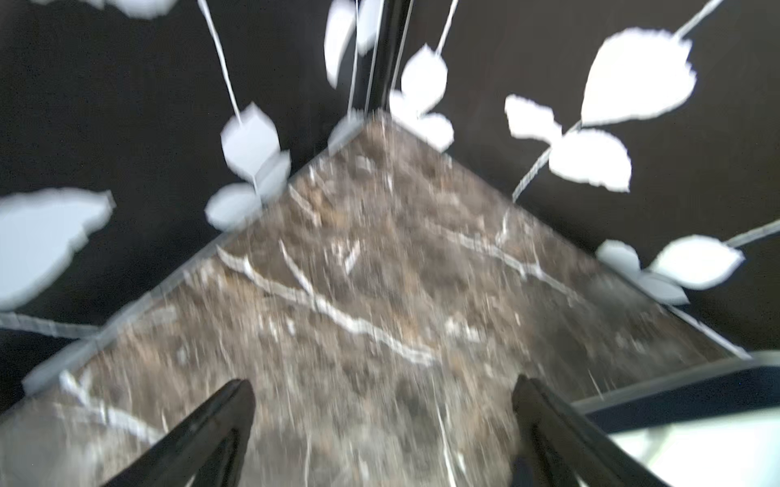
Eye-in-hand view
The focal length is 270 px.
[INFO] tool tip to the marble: 24.3 cm
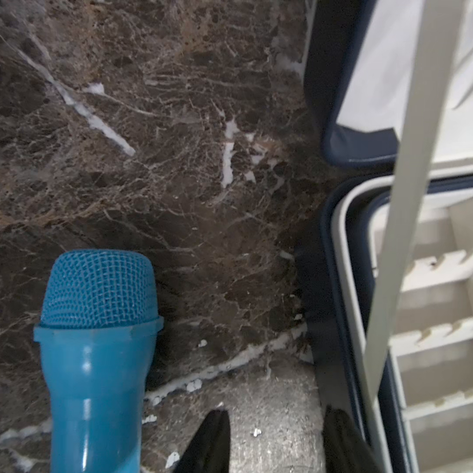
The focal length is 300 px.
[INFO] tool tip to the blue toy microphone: 7.6 cm
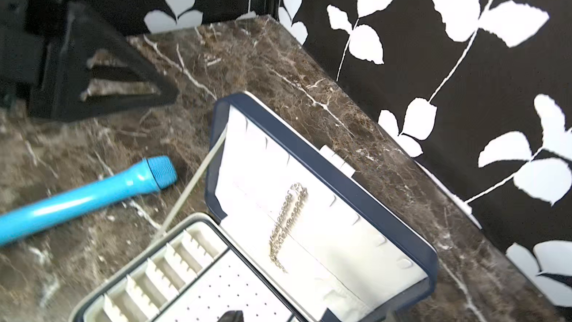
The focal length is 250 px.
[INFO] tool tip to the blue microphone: 35.4 cm
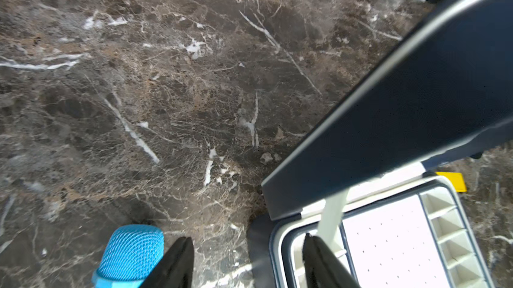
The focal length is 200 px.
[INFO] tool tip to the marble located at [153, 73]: 21.3 cm
